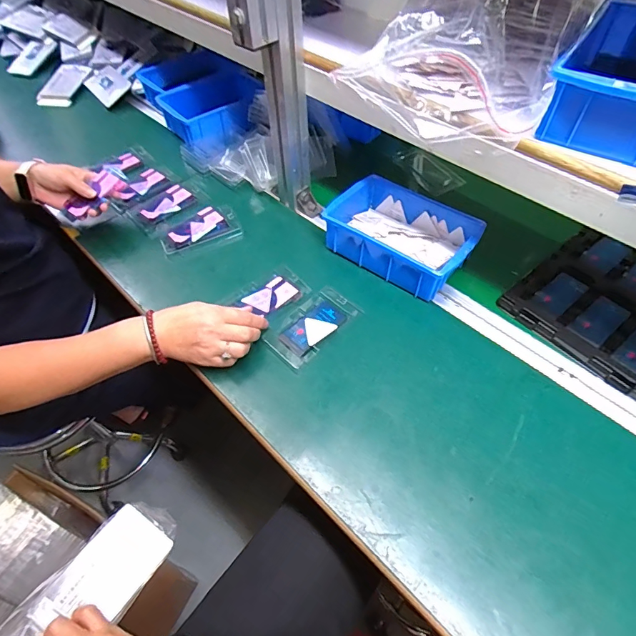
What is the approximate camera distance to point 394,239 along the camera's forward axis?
61.2 cm

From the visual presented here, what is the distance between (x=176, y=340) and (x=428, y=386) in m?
0.310

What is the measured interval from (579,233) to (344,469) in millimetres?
516

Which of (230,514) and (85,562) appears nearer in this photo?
(85,562)

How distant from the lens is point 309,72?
1.858 ft

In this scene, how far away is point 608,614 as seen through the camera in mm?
367

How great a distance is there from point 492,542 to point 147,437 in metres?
0.952

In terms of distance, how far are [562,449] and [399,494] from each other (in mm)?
185

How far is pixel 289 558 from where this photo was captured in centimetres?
46.5

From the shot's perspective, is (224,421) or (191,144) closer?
(191,144)

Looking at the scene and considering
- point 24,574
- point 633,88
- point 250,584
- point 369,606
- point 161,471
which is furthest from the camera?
point 161,471

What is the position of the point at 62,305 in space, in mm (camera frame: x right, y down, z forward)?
(-425, -20, 679)

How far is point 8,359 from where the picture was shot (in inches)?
17.94

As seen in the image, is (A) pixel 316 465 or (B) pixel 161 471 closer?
(A) pixel 316 465

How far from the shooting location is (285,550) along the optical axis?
0.474 meters

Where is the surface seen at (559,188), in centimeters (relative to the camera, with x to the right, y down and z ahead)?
(23.6, -12.6, 41.1)

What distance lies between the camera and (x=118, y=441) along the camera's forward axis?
44.23 inches

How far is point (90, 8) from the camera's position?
1.072m

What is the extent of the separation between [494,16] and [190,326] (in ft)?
1.416

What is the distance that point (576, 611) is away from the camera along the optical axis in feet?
1.208

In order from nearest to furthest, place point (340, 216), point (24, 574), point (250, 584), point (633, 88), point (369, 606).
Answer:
point (633, 88)
point (250, 584)
point (340, 216)
point (24, 574)
point (369, 606)

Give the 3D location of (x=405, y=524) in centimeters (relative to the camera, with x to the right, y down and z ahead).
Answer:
(8.8, 20.8, 41.1)

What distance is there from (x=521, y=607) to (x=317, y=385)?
11.43 inches
